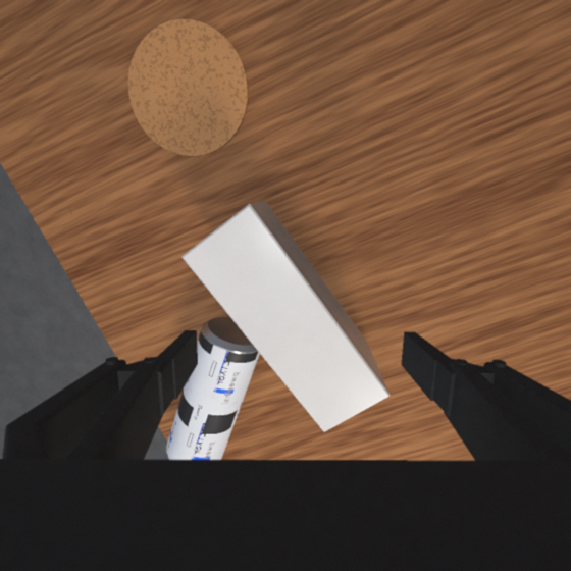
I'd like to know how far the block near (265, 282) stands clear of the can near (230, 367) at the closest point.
About 16 mm
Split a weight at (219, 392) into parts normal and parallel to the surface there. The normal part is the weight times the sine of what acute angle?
About 77 deg
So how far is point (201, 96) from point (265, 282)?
About 156 mm
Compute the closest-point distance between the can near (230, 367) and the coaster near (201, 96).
About 133 mm
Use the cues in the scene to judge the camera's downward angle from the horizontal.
About 74 deg
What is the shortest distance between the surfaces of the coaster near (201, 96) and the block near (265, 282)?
About 53 mm
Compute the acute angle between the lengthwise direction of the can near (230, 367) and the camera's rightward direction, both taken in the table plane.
About 71 deg
